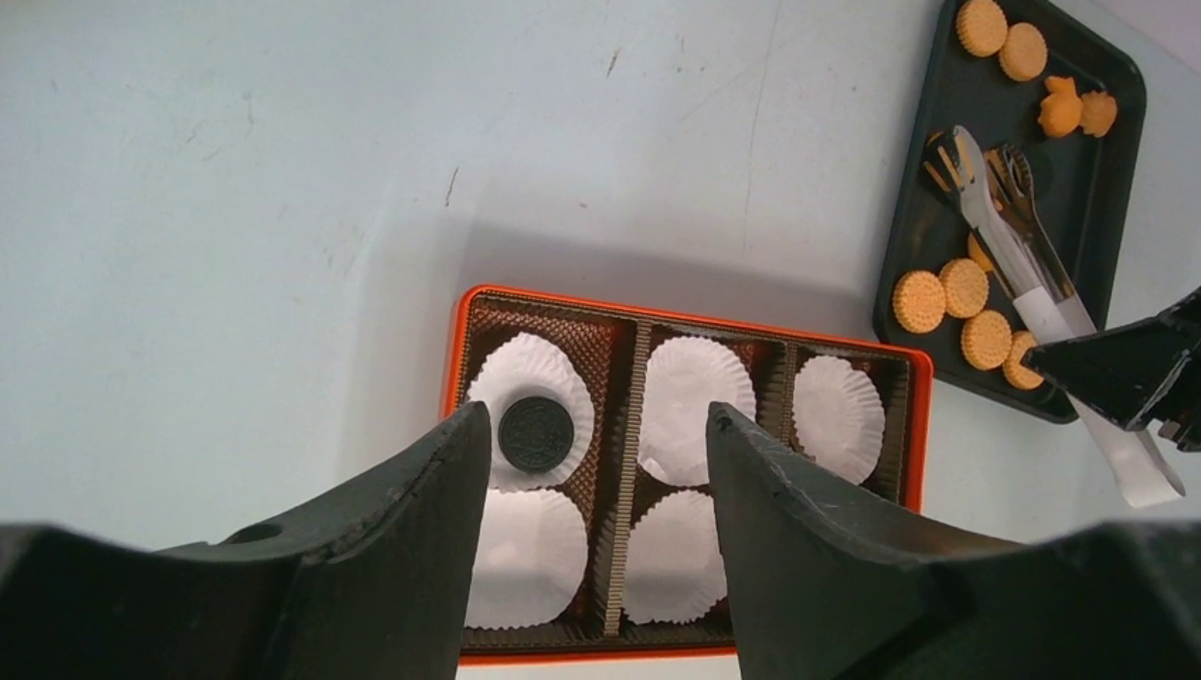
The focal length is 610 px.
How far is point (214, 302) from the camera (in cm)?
32.8
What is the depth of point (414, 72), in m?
0.365
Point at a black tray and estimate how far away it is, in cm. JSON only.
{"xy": [1082, 166], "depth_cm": 55.4}
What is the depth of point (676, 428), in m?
0.406
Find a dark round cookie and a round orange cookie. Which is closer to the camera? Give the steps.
Dark round cookie: pixel (536, 432), depth ≈ 36.9 cm
Round orange cookie: pixel (986, 340), depth ≈ 49.4 cm
Comparison: 36.9 < 49.4
Answer: dark round cookie
